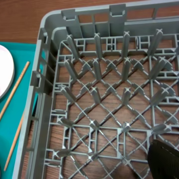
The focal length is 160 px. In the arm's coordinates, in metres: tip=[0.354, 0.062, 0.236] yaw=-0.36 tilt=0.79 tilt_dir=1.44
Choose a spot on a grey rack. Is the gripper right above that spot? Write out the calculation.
Grey rack: pixel (116, 11)
Going straight down, the gripper lands at: (97, 146)
Offset right in the image ≈ 0.054 m
Offset up in the image ≈ 0.247 m
Image right, in the arm's axes = (cos(yaw), sin(yaw)) = (cos(-0.36), sin(-0.36)) = (0.936, -0.352)
Image up, in the arm's axes = (-sin(yaw), cos(yaw)) = (0.352, 0.936)
Move = offset right · image right + offset up · image up = 0.054 · (0.936, -0.352) + 0.247 · (0.352, 0.936) = (0.137, 0.212) m
New position = tip + move = (0.354, 0.062) + (0.137, 0.212) = (0.491, 0.274) m
Distance to move = √(0.137² + 0.212²) = 0.252 m
Lined up (within 0.02 m)? 0.252 ≥ 0.02, so no
